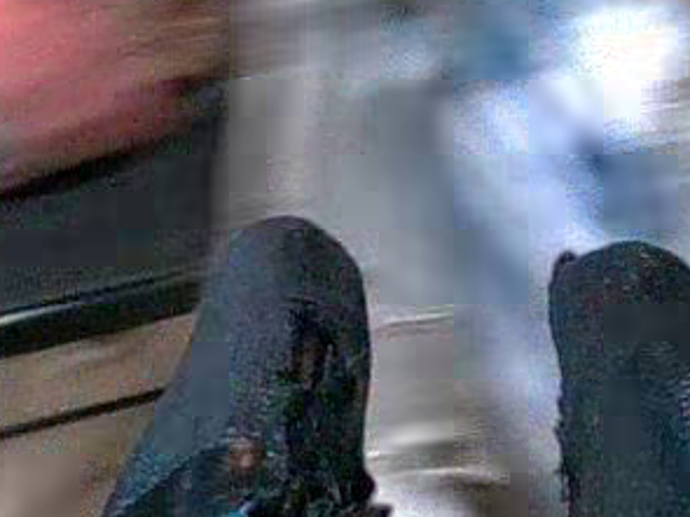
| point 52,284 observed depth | 85.7 cm |
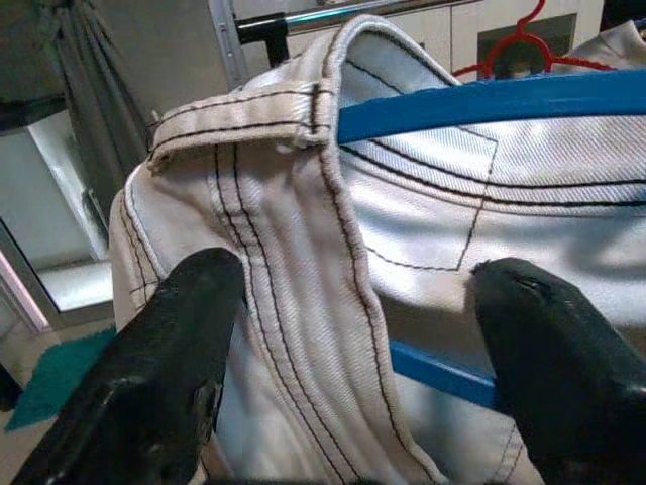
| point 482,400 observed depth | 9.1 cm |
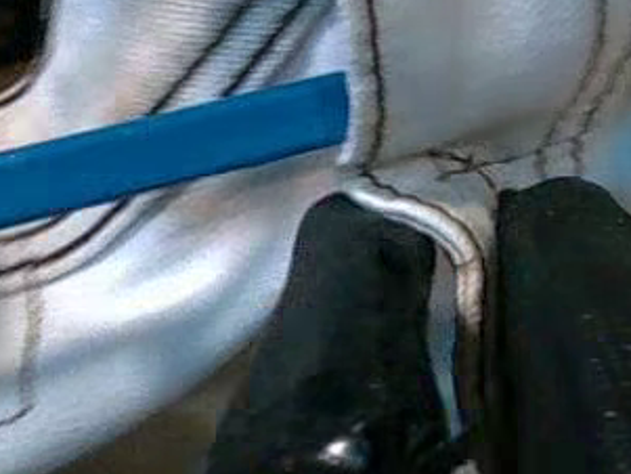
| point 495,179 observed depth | 10.0 cm |
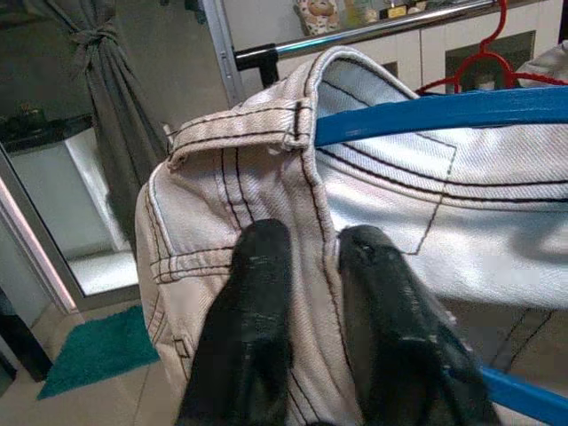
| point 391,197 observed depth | 10.9 cm |
